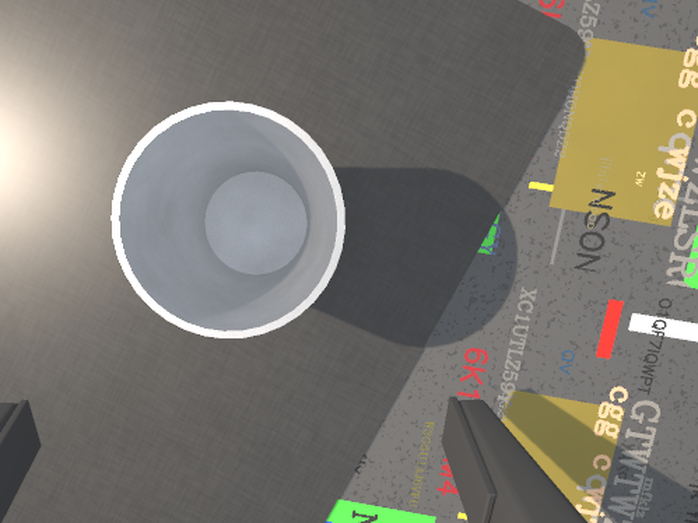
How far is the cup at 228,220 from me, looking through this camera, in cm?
Approx. 31.3 cm.
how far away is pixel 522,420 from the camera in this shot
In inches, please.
Approx. 13.2 in.
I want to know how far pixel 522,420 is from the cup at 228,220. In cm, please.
Approx. 20.4 cm.
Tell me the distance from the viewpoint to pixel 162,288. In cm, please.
Approx. 22.9 cm.
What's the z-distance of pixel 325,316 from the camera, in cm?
Approx. 32.4 cm.
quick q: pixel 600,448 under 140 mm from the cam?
No.
